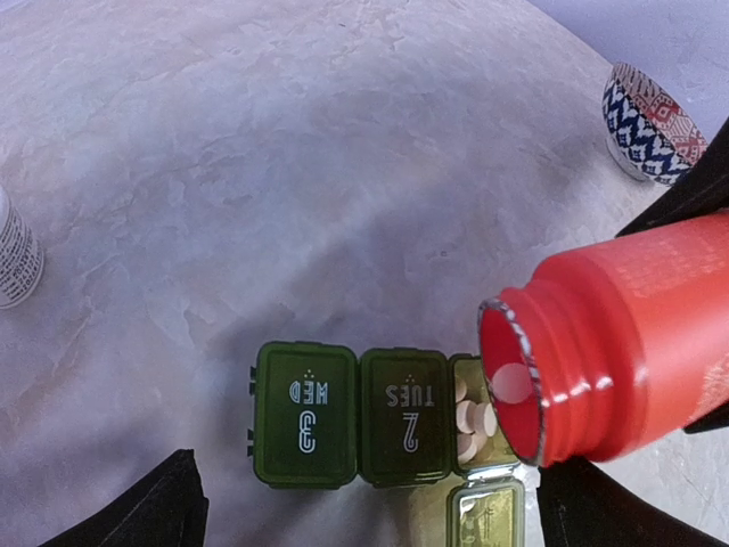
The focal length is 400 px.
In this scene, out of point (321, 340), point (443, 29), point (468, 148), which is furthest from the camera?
point (443, 29)

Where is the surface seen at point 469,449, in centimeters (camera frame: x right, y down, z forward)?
(3.2, 5.3, 11.1)

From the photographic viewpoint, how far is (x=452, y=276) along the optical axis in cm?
17.1

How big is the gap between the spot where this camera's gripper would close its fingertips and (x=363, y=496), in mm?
35

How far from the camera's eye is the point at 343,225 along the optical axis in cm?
16.8

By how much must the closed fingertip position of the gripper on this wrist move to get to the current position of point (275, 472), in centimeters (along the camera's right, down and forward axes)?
(-2.5, 0.2, 0.2)

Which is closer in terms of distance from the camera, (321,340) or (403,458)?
(403,458)

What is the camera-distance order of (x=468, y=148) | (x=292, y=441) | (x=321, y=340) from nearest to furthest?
(x=292, y=441)
(x=321, y=340)
(x=468, y=148)

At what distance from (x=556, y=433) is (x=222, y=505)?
0.10 metres

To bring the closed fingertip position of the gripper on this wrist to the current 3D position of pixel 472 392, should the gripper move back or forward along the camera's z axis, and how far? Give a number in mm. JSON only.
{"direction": "forward", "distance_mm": 25}

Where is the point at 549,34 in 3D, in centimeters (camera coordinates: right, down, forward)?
(21.0, -27.2, 37.0)

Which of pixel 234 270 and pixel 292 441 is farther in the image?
pixel 234 270

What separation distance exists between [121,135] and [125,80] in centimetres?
4.6

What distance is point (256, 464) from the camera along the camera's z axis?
0.316ft

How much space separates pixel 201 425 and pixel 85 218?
0.10m

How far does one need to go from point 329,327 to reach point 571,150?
21.8 centimetres

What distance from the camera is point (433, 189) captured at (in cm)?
19.2

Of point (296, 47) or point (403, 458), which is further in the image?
point (296, 47)

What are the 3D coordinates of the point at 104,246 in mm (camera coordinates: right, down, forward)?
(-102, -11, 134)

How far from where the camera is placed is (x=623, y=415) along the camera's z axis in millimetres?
62

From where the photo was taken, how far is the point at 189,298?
136 millimetres

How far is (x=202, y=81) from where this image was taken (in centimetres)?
18.8

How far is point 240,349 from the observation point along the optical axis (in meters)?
0.13

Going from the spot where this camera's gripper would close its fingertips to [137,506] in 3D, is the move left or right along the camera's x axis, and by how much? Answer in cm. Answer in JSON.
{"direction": "left", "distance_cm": 4.8}

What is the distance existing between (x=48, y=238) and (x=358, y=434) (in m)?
0.14

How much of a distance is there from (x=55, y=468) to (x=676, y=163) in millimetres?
358

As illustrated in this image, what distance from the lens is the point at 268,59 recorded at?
0.21 m
